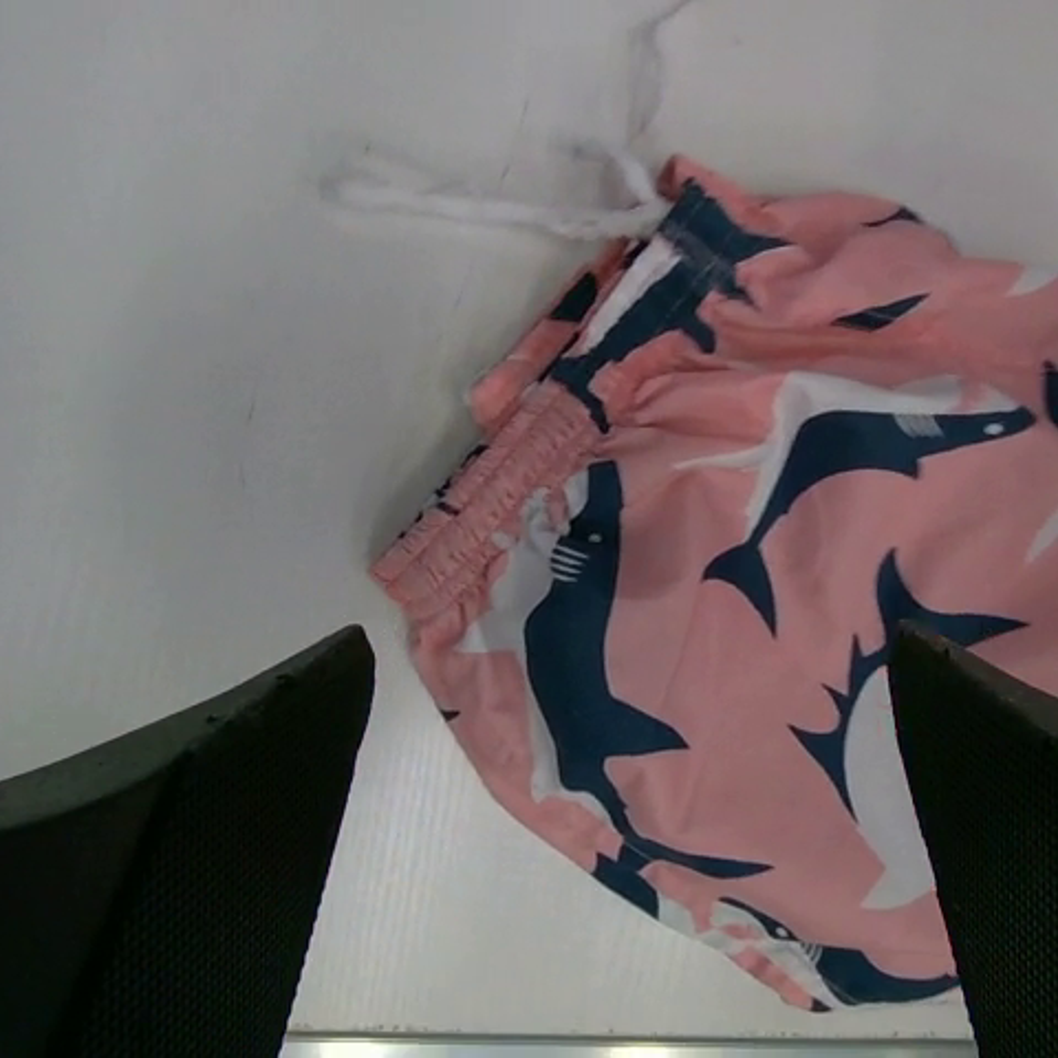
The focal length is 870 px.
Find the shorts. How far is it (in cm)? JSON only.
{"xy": [794, 428], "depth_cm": 26.7}
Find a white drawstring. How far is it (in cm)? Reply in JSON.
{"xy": [373, 181], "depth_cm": 27.9}
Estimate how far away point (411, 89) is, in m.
0.28
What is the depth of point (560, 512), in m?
0.26
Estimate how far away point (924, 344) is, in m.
0.28
